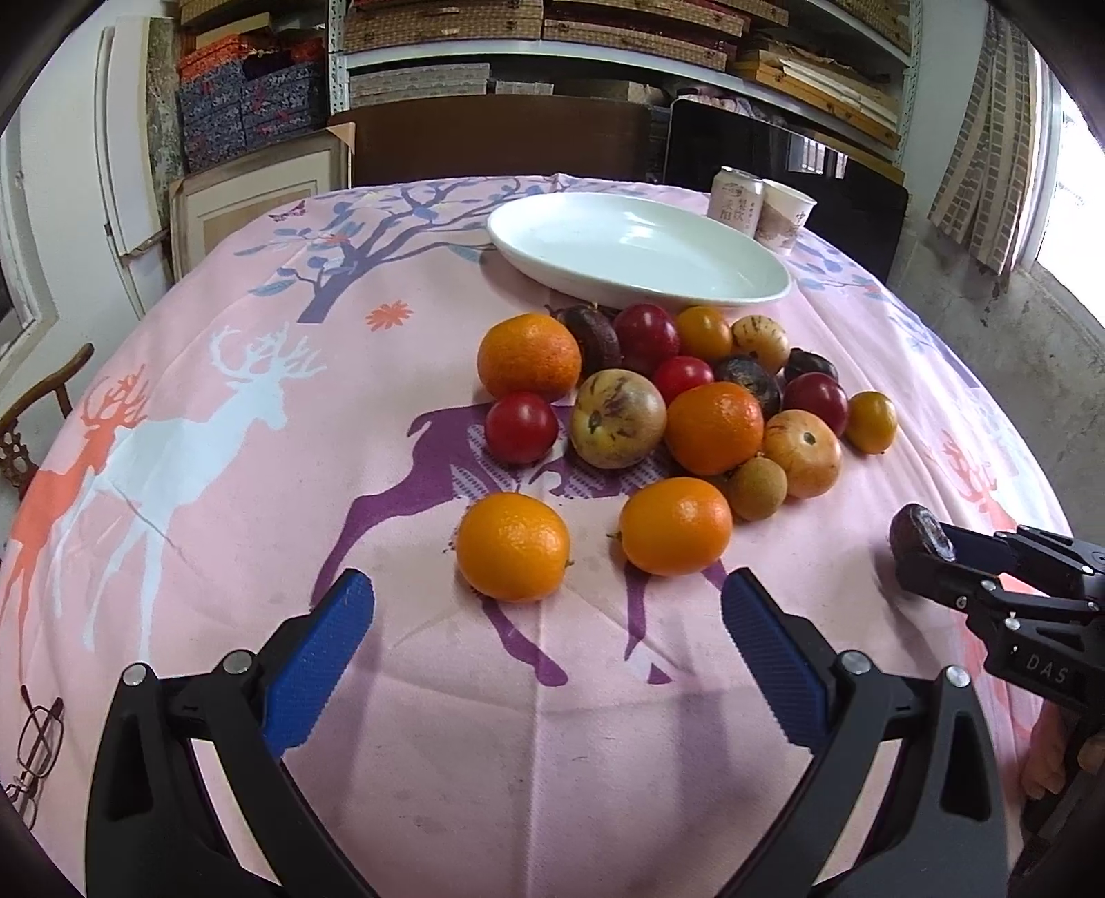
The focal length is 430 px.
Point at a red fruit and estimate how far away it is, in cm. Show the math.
Position in the image: (519, 428)
Edge pixels: (485, 428), (557, 428)
Span in the image = 557 - 485 = 72 px
True span ≈ 2.9 cm
Distance from the camera = focal length · true span / span in the image = 430 · 2.9 / 72 = 17.3 cm
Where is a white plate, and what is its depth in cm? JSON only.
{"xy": [615, 251], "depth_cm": 34.8}
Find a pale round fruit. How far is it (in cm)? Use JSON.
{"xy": [800, 441], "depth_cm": 16.8}
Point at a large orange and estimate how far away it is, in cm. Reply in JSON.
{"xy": [715, 422], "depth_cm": 16.3}
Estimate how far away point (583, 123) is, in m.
0.90
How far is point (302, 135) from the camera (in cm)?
77.3
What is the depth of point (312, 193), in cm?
86.9
